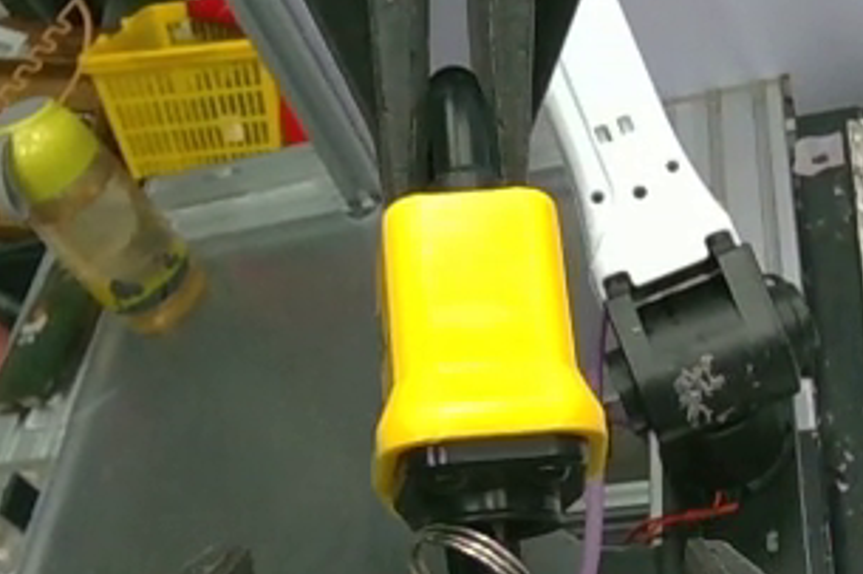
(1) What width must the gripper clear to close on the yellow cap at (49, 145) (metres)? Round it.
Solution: 0.06 metres or so.
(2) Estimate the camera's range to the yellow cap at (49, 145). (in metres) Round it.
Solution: Somewhere near 0.67 metres.
